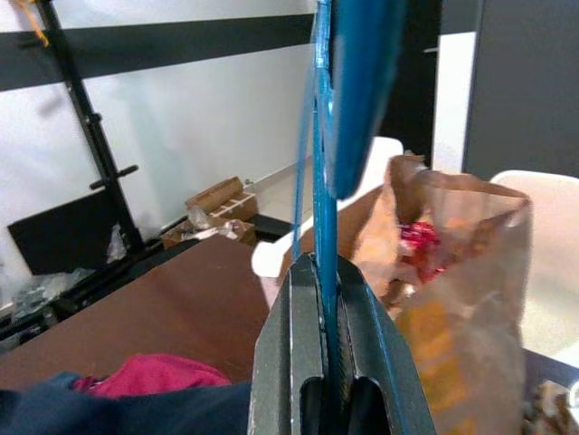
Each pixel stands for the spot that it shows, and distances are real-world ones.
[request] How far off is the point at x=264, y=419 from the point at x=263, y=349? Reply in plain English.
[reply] The direct distance between the point at x=263, y=349 and the point at x=264, y=419 works out to 1.4 cm.
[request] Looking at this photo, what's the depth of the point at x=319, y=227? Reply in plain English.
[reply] From where the picture was taken, the point at x=319, y=227 is about 8.6 cm away.
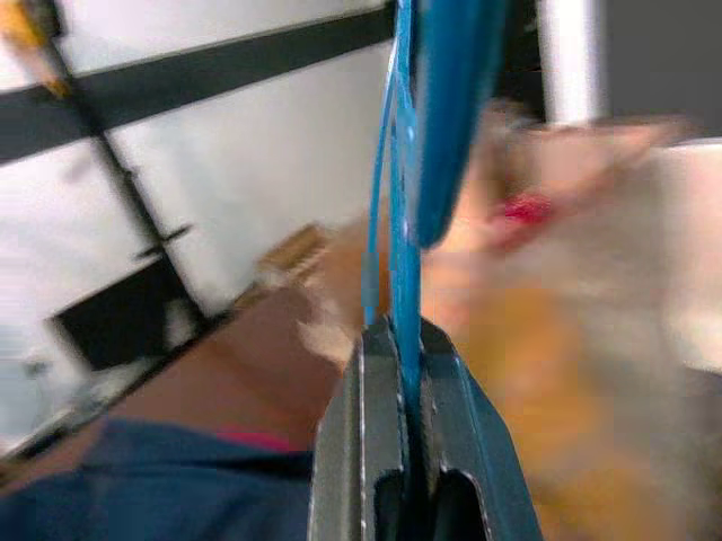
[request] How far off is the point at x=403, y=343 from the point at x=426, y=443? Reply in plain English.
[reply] The direct distance between the point at x=426, y=443 and the point at x=403, y=343 works out to 1.8 cm.
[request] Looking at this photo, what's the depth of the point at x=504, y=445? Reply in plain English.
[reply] From where the picture was taken, the point at x=504, y=445 is about 7.1 cm away.
